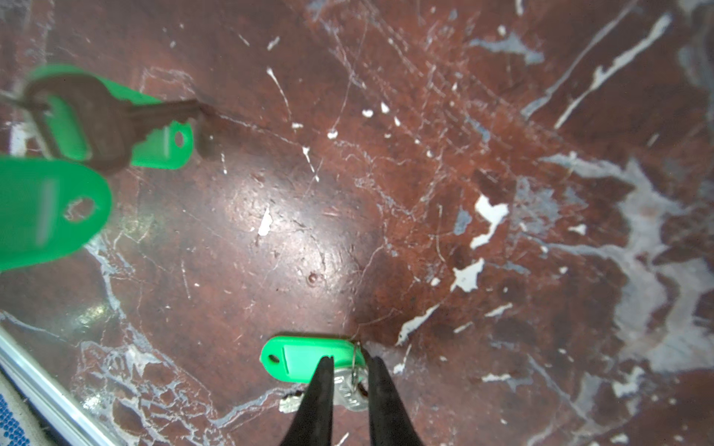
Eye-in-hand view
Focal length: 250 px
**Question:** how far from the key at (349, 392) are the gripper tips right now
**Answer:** Roughly 0.026 m.

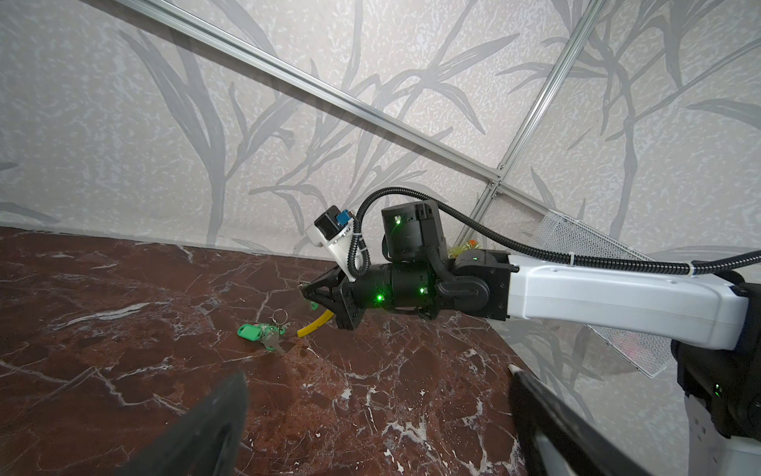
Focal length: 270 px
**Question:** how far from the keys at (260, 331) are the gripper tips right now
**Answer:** Roughly 0.443 m.

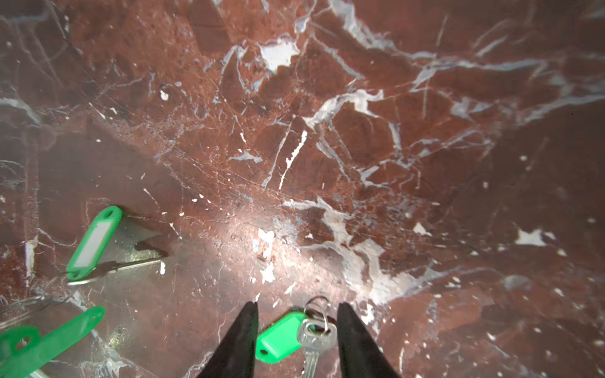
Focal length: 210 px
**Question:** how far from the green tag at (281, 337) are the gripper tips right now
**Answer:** Roughly 0.064 m.

